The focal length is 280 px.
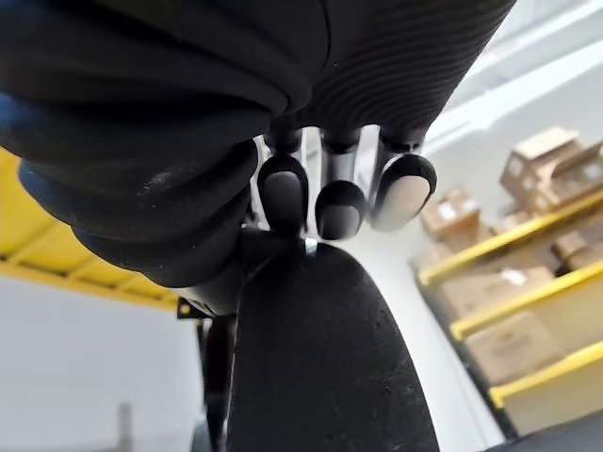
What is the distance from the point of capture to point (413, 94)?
0.08m

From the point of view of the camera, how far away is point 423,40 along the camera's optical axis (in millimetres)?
61

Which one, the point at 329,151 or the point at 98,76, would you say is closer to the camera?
the point at 98,76

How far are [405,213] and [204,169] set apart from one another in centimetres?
8.9

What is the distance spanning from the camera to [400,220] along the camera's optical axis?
12.6cm

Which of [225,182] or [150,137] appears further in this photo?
[225,182]

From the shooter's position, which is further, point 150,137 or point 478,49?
point 478,49

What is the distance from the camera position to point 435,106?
8.7 cm

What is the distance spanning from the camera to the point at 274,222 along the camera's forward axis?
12.2 centimetres

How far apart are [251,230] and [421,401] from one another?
0.272 feet

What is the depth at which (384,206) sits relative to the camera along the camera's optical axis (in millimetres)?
118

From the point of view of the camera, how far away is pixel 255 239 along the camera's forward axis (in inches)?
4.56

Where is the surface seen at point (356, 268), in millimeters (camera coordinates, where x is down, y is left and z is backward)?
(11, -22, -105)

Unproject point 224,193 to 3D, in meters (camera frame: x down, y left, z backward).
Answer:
(-0.012, 0.019, -0.075)

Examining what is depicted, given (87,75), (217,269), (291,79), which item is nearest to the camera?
(87,75)

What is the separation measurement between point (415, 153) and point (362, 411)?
8.8 centimetres

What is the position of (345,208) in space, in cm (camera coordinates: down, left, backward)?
(-1.3, -2.2, -12.7)

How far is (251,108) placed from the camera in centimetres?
6.1

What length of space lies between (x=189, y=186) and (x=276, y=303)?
4.8 cm

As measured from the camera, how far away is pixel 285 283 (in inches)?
3.98

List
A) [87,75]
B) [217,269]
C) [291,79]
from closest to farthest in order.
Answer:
[87,75], [291,79], [217,269]

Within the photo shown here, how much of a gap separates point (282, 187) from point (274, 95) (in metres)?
0.05
